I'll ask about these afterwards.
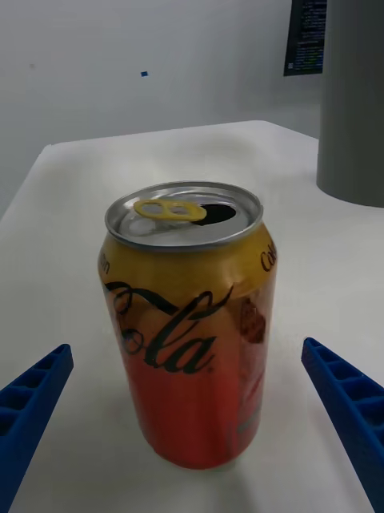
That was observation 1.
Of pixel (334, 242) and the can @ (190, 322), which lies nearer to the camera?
The can @ (190, 322) is nearer the lens.
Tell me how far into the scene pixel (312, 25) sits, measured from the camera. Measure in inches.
Approximately 50.7 in.
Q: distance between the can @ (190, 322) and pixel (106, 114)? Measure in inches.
Approximately 58.5 in.
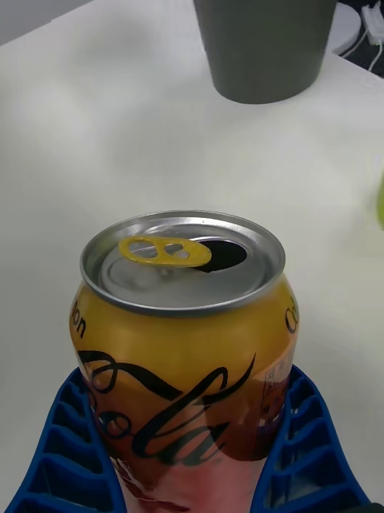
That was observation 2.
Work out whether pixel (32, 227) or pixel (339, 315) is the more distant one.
My answer is pixel (32, 227).
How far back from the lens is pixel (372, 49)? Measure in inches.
Roughly 66.1 in from the viewpoint.
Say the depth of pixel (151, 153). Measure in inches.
17.1 in from the camera.
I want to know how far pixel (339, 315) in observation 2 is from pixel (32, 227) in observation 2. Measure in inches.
My estimate is 14.7 in.
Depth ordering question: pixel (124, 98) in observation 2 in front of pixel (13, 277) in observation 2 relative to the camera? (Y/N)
N
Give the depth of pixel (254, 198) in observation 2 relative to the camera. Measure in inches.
Maybe 14.1 in.
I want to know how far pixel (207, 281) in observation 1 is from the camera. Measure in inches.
Maybe 3.6 in.
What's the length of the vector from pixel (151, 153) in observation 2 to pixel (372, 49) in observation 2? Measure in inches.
About 74.7 in, straight-line.
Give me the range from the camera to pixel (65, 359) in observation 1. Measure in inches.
5.2 in from the camera.
